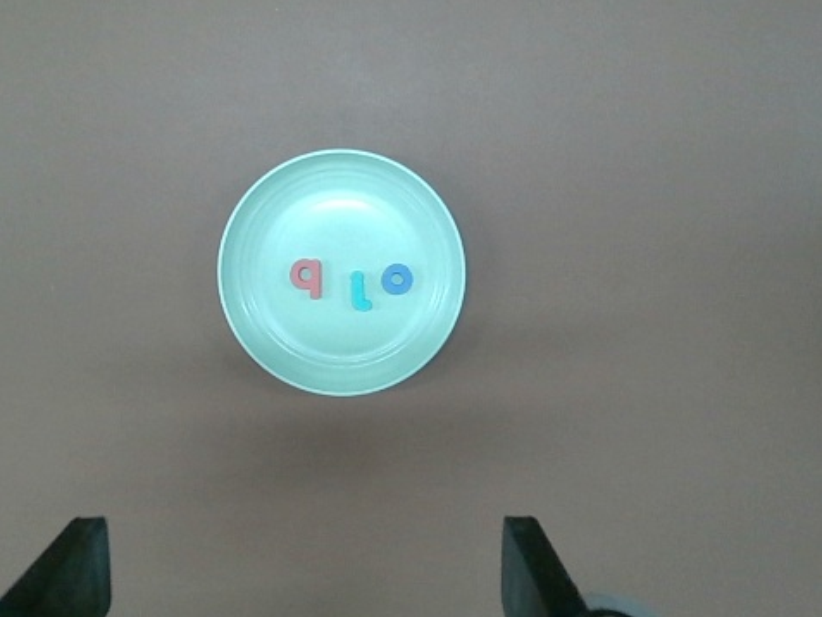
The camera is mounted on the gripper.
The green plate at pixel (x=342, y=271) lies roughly 39 centimeters from the fingertips.
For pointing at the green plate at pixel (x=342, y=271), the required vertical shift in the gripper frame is up.
